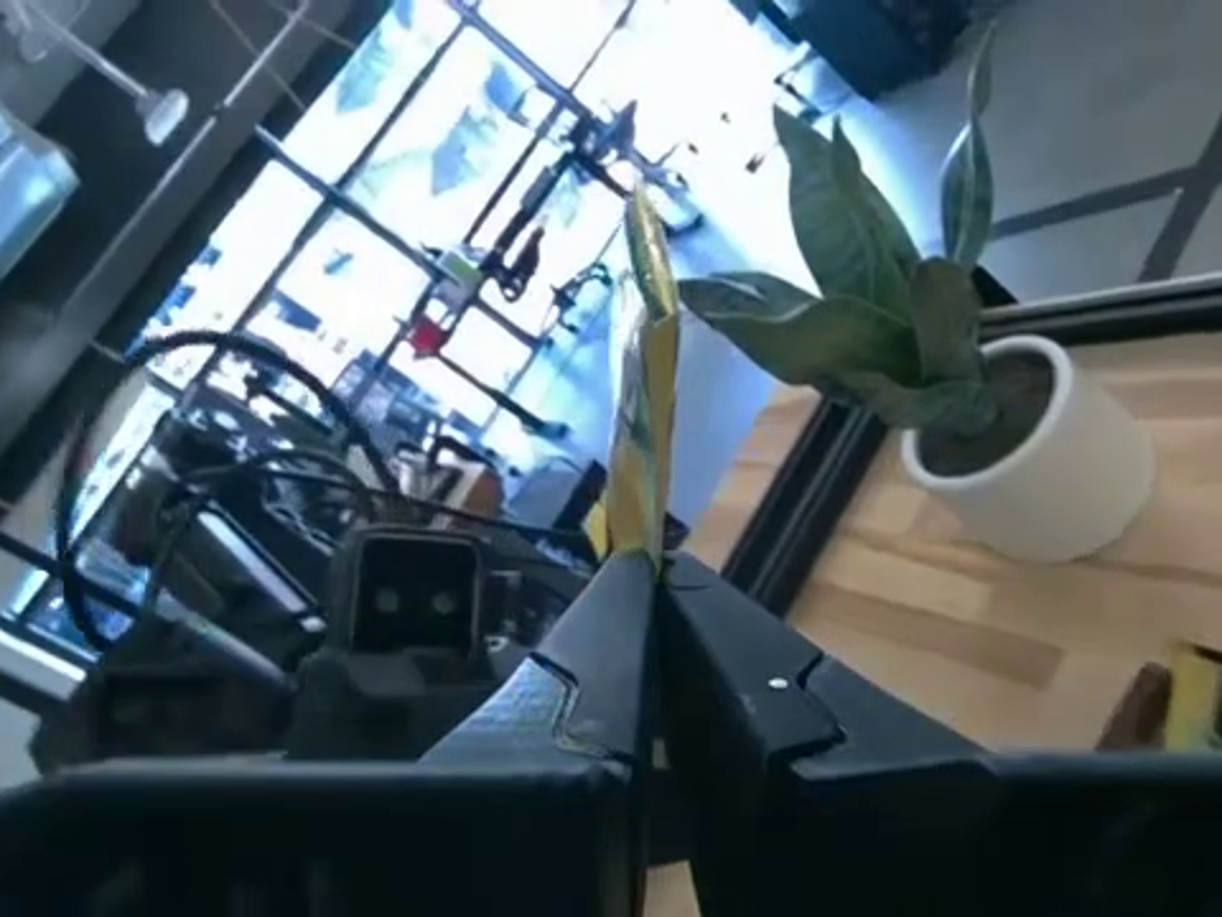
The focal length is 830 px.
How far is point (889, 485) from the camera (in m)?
0.56
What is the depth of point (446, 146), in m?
4.05
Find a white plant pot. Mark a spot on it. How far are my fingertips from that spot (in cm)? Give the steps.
Where the fingertips would meet: pixel (669, 596), depth ≈ 10.9 cm
White plant pot: pixel (1047, 505), depth ≈ 38.9 cm
Ahead = object depth - fingertip depth = 38.9 - 10.9 = 28.0 cm
Right of the fingertips ≈ 20.6 cm
Down from the fingertips ≈ 0.6 cm
Total distance = sqrt(ahead^2 + right^2 + down^2) = sqrt(28.0^2 + 20.6^2 + 0.6^2) = 34.8 cm
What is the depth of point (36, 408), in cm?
364.7
